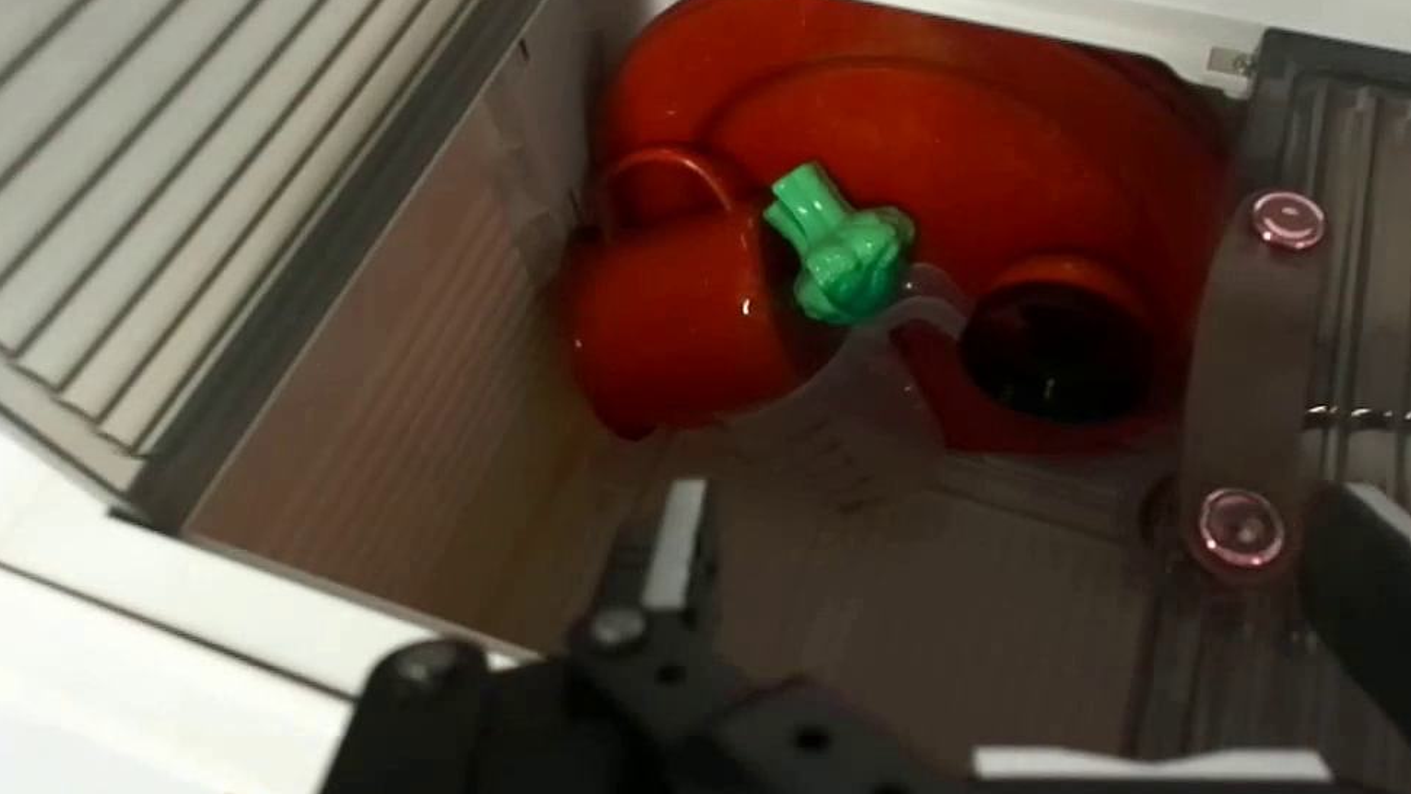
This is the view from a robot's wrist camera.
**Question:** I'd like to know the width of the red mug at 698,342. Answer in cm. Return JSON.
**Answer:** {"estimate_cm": 9.0}

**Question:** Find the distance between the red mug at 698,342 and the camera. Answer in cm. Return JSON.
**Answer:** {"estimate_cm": 40.1}

